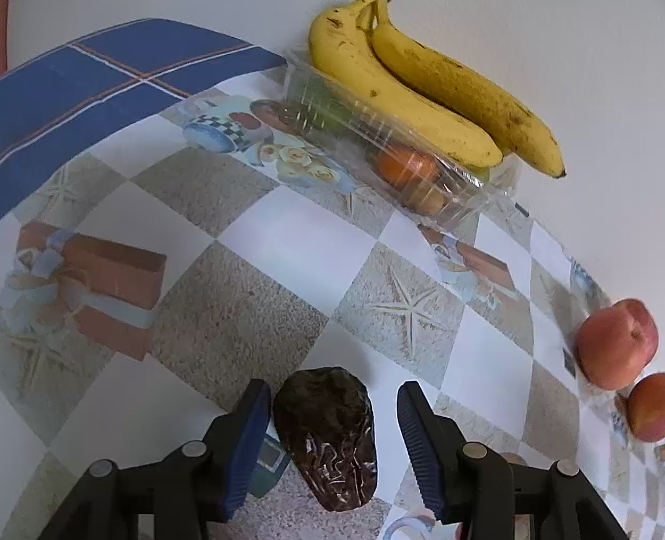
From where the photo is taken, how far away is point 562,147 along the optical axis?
9.99 inches

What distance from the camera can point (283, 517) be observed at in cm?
9.9

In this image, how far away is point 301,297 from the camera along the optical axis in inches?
6.03

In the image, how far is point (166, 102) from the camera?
20.7cm

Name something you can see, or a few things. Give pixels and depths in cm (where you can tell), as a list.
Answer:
- clear plastic box (393,166)
- dark wrinkled wrapped date (325,440): 9.5 cm

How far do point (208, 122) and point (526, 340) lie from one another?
0.274 meters

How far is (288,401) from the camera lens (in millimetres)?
102

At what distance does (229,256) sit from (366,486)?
0.117 meters

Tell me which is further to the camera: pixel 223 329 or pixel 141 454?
pixel 223 329

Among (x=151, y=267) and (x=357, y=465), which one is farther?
(x=151, y=267)

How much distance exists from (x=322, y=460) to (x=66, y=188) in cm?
19.0

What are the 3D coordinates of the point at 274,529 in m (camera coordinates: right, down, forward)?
(-0.023, 0.099, 0.095)

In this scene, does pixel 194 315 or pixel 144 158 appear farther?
pixel 144 158

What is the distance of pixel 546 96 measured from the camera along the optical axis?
23.2 cm

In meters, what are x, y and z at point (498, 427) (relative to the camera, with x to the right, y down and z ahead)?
(0.095, 0.087, 0.152)

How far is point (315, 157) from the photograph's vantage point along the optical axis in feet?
0.737

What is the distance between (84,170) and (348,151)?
0.594 feet

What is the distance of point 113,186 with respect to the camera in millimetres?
148
